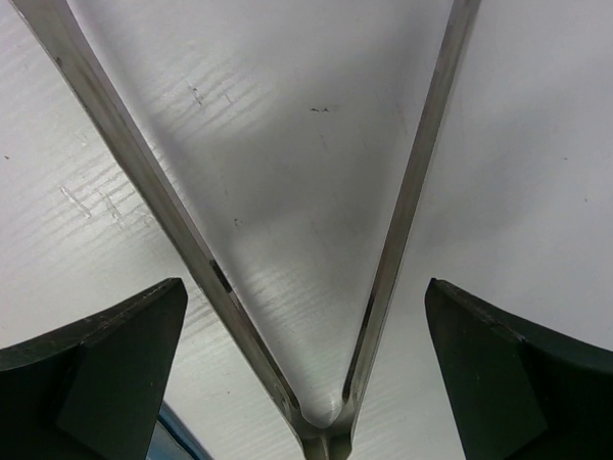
<question>Point 293,55 — depth?</question>
<answer>140 mm</answer>
<question>Which one's further back, point 461,332 or point 520,372?</question>
<answer>point 461,332</answer>
<question>Looking at this photo, is point 591,386 or point 199,325 farther from where the picture was taken?</question>
<answer>point 199,325</answer>
<question>Point 127,183 — depth?</question>
<answer>151 mm</answer>
<question>Camera distance of point 309,188?</question>
<answer>156 mm</answer>
<question>What is the Euclidean distance between point 199,325 and point 591,386?</question>
<answer>143 mm</answer>
<question>Point 461,332 from point 520,372, distance?</question>
<answer>32 mm</answer>
